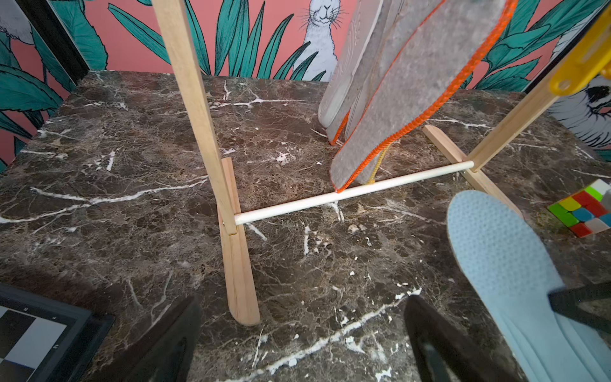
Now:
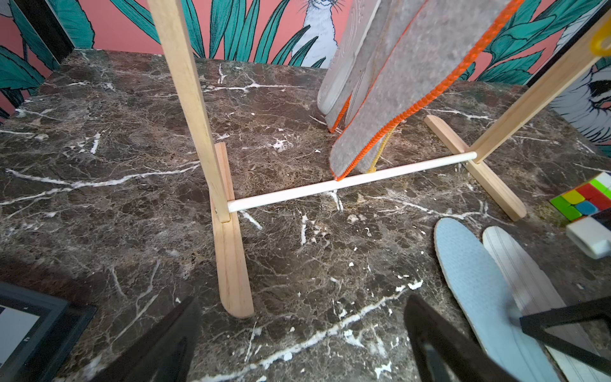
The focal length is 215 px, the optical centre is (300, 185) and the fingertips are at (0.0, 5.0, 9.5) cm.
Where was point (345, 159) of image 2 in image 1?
[344, 173]
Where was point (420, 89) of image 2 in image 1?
[410, 112]
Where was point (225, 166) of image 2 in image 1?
[232, 180]
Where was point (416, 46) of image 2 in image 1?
[406, 73]
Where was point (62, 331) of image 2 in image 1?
[86, 339]
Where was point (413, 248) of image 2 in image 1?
[412, 257]
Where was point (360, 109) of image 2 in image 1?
[358, 126]
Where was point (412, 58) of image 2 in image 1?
[403, 83]
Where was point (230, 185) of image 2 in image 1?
[236, 198]
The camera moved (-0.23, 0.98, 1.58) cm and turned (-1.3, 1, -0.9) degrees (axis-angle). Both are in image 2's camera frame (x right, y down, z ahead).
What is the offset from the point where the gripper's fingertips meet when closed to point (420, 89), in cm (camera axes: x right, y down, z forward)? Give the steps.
Match in image 1: (410, 112)
Lens distortion: small
With the camera's turn undone = (410, 112) rotated by (1.3, -1, 0.9) degrees = (407, 109)
Parallax in y = 109 - 89 = 20 px
Pixels from centre = 109 - 185 = -76 px
Depth = (focal length · move down - pixels from centre · move ahead) / parallax = (215 · 0.98 - (-76) · 1.58) / 20 = (210.7 - (-120.08)) / 20 = 330.78 / 20 = 16.5 cm
Right of the camera ≈ 9.3 cm
Down from the camera ≈ -6.9 cm
Offset = (right, down, depth) - fingertips = (9.3, -6.9, 16.5) - (0.0, 5.0, 9.5) = (9.3, -11.9, 7.0) cm
Between the fingers? no
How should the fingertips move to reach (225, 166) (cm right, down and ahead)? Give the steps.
Match in image 1: (232, 180)
Lens distortion: small
With the camera's turn undone = (232, 180) rotated by (1.3, -1, 0.9) degrees = (228, 174)
Parallax in y = 174 - 166 = 8 px, too small to triangulate
Depth ≈ 30.1 cm
Right of the camera ≈ -10.4 cm
Down from the camera ≈ -2.4 cm
Offset = (right, down, depth) - fingertips = (-10.4, -2.4, 30.1) - (0.0, 5.0, 9.5) = (-10.4, -7.4, 20.6) cm
Between the fingers? no
